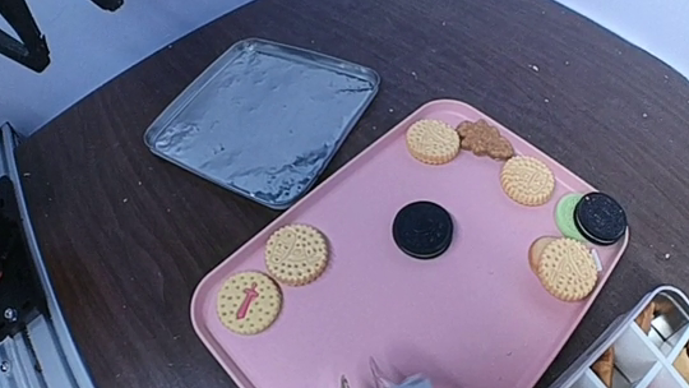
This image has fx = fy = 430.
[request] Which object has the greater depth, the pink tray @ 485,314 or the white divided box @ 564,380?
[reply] My answer is the pink tray.
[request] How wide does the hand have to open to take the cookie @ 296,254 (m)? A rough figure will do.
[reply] Somewhere near 0.05 m.
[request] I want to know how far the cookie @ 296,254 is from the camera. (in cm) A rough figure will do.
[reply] Estimated at 31 cm.
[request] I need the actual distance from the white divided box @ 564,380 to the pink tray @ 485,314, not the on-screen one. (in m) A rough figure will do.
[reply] I get 0.08 m.
